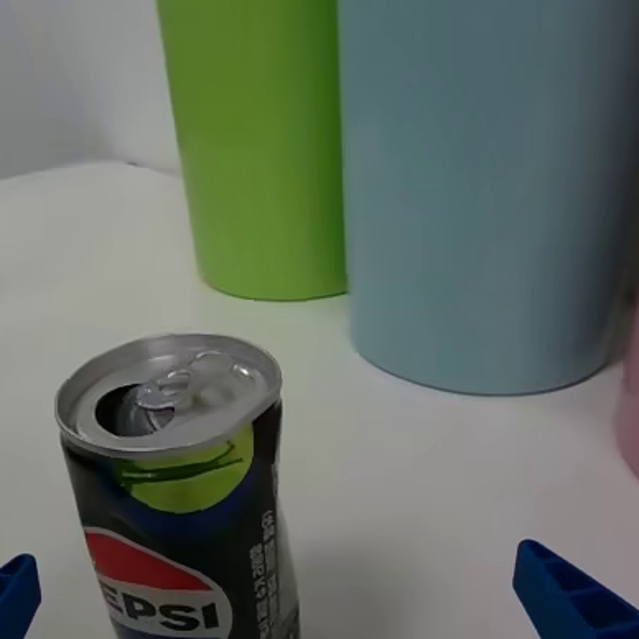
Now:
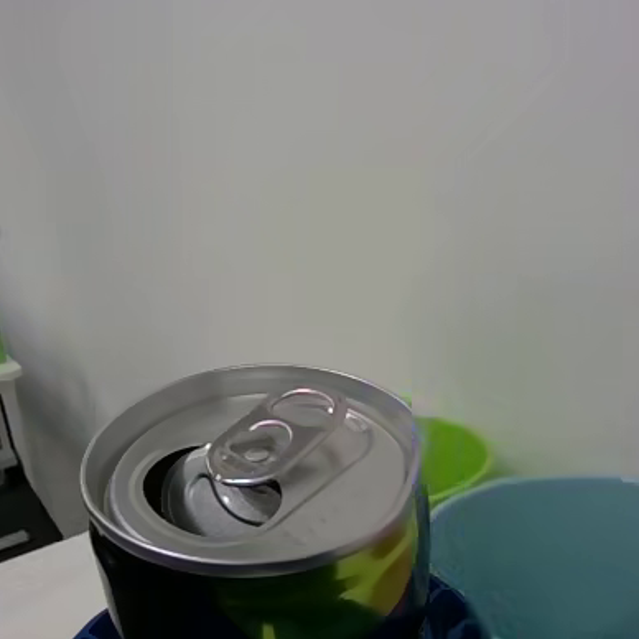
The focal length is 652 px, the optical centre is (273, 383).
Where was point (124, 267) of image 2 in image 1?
out of view
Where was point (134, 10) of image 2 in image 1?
out of view
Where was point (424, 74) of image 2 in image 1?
out of view
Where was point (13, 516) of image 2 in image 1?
out of view
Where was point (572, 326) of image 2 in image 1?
out of view
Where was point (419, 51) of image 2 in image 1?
out of view
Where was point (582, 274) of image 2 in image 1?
out of view
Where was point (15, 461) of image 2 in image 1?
out of view
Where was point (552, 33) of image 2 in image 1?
out of view
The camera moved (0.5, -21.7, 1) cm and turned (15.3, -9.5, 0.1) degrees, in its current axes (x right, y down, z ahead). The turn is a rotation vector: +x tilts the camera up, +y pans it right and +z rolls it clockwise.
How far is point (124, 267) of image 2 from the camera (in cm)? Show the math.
In image 1: out of view, so can't triangulate
Depth by eye ≈ 100.7 cm
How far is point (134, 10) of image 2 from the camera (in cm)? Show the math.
In image 1: out of view, so can't triangulate
Depth by eye ≈ 75.9 cm
